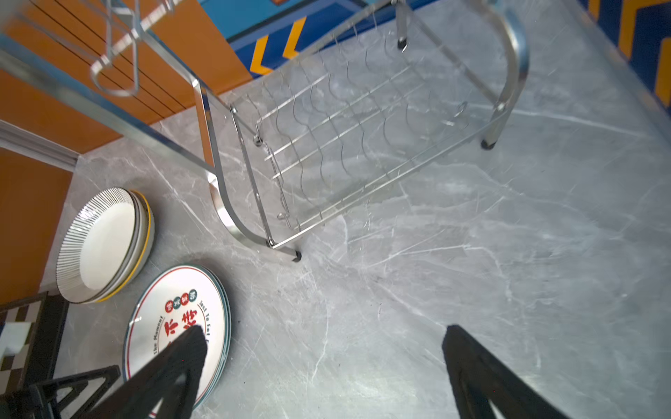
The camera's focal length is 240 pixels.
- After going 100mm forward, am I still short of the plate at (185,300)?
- Yep
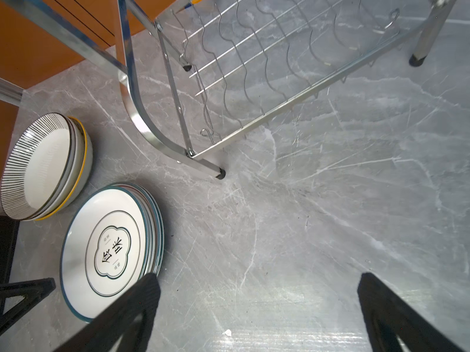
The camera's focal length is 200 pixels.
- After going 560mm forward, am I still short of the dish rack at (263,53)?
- Nope
